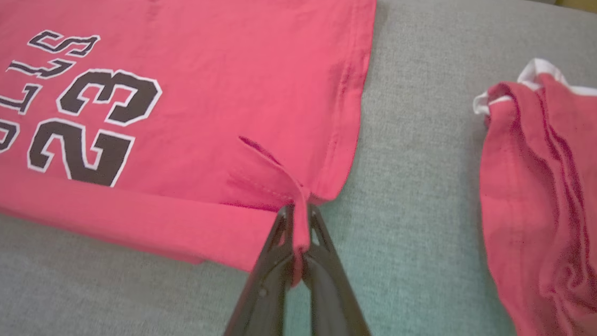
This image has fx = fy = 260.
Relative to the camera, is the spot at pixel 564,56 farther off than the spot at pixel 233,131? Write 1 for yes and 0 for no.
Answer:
1
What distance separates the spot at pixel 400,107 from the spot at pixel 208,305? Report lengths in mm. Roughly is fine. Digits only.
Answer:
168
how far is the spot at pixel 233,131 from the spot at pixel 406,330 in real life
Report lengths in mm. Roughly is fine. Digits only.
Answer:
151
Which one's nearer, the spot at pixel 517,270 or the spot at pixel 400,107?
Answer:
spot at pixel 517,270
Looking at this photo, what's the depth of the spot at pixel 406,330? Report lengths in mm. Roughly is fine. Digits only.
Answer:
125
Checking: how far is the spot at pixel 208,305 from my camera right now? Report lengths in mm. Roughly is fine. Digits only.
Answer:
134
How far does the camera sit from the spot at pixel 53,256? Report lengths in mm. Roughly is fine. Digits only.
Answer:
149
